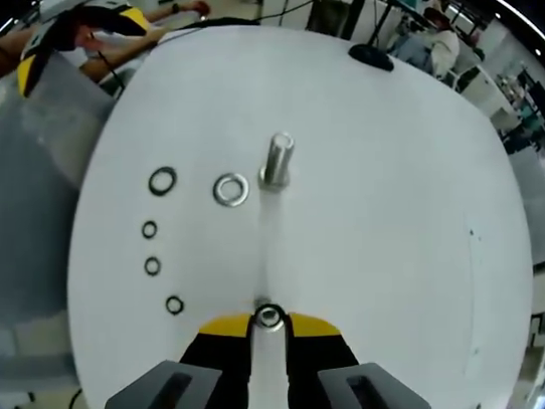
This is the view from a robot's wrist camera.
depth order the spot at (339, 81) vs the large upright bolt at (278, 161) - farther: the spot at (339, 81)
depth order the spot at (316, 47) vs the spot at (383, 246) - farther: the spot at (316, 47)
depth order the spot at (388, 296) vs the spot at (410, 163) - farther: the spot at (410, 163)
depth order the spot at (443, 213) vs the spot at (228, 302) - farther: the spot at (443, 213)
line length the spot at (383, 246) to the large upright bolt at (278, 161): 14.8 cm
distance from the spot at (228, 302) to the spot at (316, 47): 47.0 cm
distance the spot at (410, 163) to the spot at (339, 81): 17.6 cm
